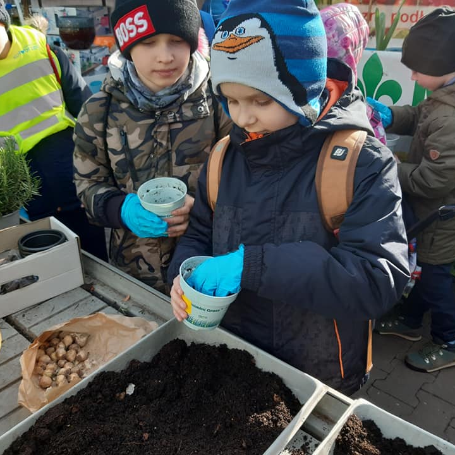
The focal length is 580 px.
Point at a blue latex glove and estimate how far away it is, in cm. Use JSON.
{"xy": [219, 274], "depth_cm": 103.1}
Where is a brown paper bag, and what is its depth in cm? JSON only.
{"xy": [96, 348], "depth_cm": 127.6}
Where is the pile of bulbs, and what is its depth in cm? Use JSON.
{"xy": [61, 359], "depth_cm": 122.9}
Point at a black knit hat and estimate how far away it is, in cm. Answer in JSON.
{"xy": [436, 43], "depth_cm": 177.8}
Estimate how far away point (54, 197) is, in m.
2.099
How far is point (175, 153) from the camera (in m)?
1.482
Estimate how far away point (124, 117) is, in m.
1.474
